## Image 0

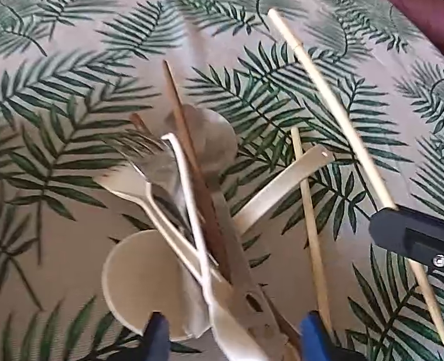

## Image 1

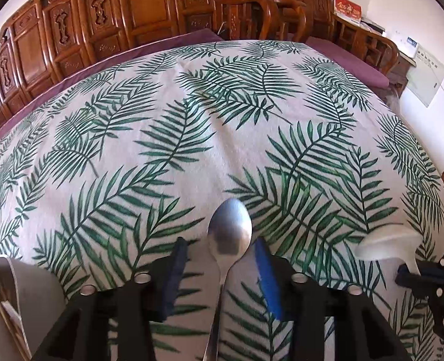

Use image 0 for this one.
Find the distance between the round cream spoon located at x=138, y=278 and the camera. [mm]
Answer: 147 millimetres
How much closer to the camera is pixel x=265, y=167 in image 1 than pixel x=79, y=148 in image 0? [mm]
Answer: 49 millimetres
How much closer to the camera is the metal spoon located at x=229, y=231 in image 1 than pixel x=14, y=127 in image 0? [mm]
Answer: 84 millimetres
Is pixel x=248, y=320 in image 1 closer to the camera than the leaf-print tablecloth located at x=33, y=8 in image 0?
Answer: yes
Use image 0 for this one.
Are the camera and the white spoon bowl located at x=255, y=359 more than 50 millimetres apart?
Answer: yes
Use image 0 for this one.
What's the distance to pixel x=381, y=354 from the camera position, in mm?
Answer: 163 millimetres
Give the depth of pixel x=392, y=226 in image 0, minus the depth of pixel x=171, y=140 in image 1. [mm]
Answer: -32 millimetres
